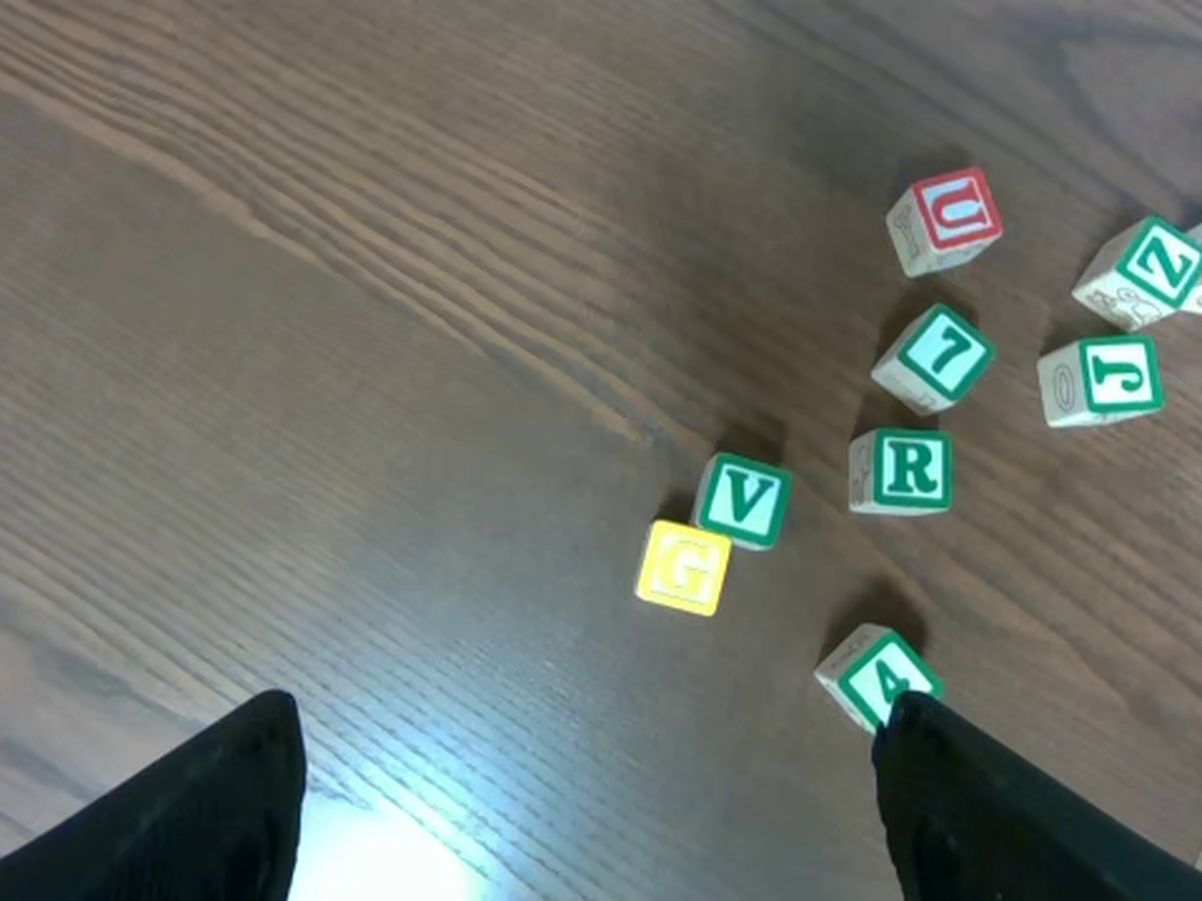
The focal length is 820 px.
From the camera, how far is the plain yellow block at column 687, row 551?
0.304 m

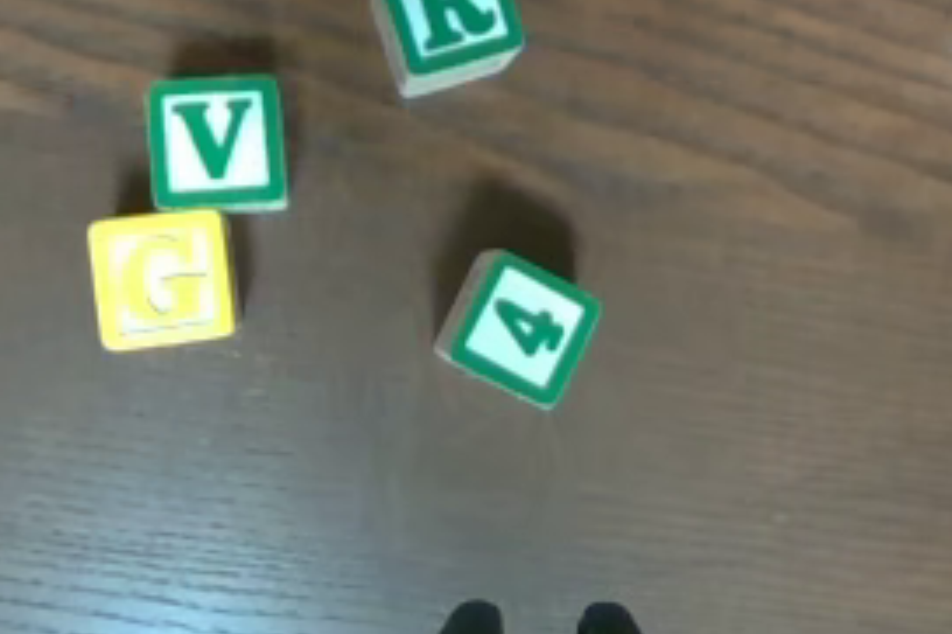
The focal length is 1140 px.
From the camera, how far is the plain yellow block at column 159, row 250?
0.264 m

